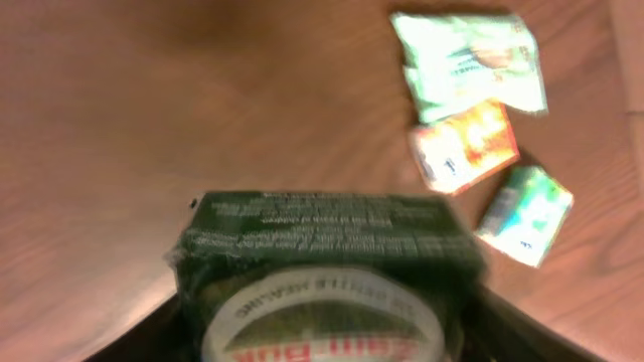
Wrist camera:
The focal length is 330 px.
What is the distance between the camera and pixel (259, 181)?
The depth is 9 inches.

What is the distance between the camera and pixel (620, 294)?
The depth is 15 inches.

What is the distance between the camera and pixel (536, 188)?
The depth is 11 inches.

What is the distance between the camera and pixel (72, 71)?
The depth is 8 inches.

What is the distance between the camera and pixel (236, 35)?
The depth is 9 inches.

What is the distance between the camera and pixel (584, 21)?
The depth is 12 inches.

